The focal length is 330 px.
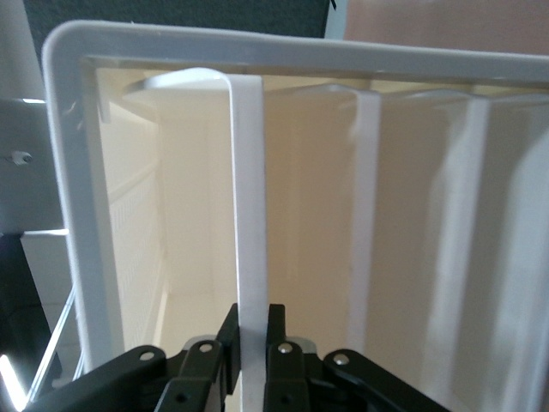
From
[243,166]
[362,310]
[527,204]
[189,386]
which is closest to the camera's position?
[189,386]

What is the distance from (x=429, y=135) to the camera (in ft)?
0.645

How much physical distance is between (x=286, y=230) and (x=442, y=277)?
0.107 metres

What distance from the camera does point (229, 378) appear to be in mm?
122

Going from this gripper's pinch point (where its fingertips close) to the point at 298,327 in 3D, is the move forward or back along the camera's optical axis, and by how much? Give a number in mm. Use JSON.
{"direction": "forward", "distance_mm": 37}

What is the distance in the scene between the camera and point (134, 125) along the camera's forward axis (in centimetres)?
20.4

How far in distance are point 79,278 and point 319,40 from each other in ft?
0.473

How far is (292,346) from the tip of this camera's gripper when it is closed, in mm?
49

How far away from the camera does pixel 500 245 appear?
9.22 inches

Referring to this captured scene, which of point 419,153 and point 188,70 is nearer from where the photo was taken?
point 188,70

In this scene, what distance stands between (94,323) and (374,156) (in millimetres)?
151

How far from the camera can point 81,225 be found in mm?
135

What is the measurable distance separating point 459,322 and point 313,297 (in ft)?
0.325

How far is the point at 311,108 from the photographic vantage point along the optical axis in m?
0.173

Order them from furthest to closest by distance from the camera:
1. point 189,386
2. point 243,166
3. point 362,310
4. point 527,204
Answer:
point 527,204 → point 362,310 → point 243,166 → point 189,386

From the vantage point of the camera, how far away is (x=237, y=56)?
5.39 inches

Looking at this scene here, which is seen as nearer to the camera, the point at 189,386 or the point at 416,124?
the point at 189,386

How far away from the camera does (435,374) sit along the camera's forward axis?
0.225 metres

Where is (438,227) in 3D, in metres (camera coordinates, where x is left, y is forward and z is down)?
(-0.103, 0.210, 0.012)

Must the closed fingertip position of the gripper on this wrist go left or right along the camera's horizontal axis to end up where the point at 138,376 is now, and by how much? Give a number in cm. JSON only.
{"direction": "left", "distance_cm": 3.2}

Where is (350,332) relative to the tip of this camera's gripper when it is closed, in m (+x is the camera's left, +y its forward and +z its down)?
(-0.053, 0.027, 0.009)

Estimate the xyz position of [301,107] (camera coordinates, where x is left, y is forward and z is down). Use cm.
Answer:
(-1.3, 17.3, -5.3)

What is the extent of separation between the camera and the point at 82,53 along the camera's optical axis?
12.3 centimetres

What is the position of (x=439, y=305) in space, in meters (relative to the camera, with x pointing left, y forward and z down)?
(-0.106, 0.215, 0.062)

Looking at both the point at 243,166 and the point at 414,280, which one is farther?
the point at 414,280

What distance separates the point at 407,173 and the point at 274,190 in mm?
83

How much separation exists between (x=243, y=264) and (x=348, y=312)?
0.290ft
